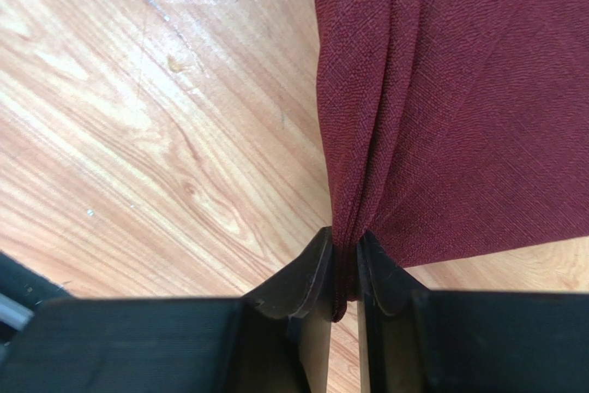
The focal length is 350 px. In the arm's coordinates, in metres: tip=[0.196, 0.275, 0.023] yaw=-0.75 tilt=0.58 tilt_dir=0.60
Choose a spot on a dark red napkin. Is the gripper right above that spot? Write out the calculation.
Dark red napkin: pixel (508, 108)
Going straight down, the gripper lands at: (341, 229)
Error right in the image ≈ 0.069 m
Error up in the image ≈ 0.052 m
Image right, in the arm's axes = (cos(yaw), sin(yaw)) = (cos(-0.75), sin(-0.75)) = (0.732, -0.682)
Image up, in the arm's axes = (-sin(yaw), cos(yaw)) = (0.682, 0.732)
Move = error right · image right + error up · image up = 0.069 · (0.732, -0.682) + 0.052 · (0.682, 0.732) = (0.086, -0.009) m
Target = tip + move = (0.196, 0.275) + (0.086, -0.009) = (0.282, 0.266) m
Distance to move = √(0.086² + (-0.009)²) = 0.086 m
Lined up (within 0.02 m)? 0.086 ≥ 0.02, so no
